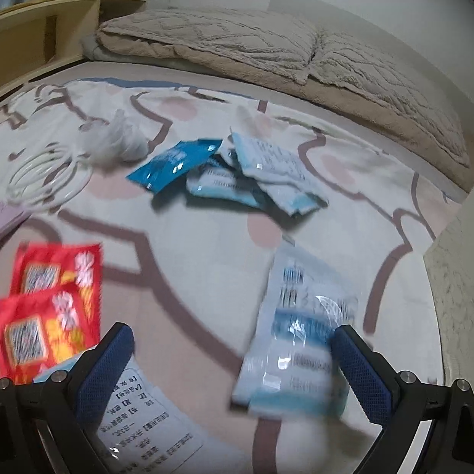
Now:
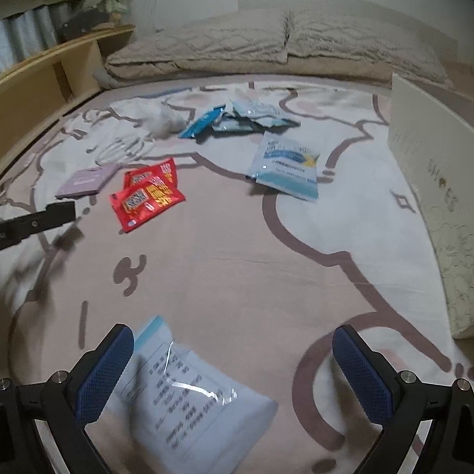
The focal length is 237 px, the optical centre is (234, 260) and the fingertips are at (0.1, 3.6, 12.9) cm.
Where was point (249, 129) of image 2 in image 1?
[252, 202]
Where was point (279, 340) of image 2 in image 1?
out of view
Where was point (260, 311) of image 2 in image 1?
out of view
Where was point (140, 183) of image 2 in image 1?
[37, 299]
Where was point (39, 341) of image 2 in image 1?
out of view
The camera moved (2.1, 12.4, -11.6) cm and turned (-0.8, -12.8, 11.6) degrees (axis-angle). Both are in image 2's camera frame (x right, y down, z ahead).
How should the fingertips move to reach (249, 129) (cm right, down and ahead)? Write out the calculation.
Same point in image 1: (252, 202)
Lens distortion: too large to triangulate
Depth by eye ≈ 28.1 cm
Right of the camera ≈ 2.0 cm
Down from the camera ≈ -17.5 cm
Offset = (right, down, depth) - fingertips = (2.0, -17.5, 28.1) - (0.1, 3.6, 12.9) = (1.9, -21.1, 15.2) cm
Between the fingers? no
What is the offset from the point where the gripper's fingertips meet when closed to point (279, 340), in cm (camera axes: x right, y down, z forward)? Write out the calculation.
Same point in image 1: out of view, so can't triangulate
Depth by eye ≈ 13.2 cm
Right of the camera ≈ 2.6 cm
Down from the camera ≈ 4.7 cm
Offset = (right, down, depth) - fingertips = (2.6, 4.7, 13.2) - (0.1, 3.6, 12.9) = (2.5, 1.1, 0.3) cm
Between the fingers? maybe
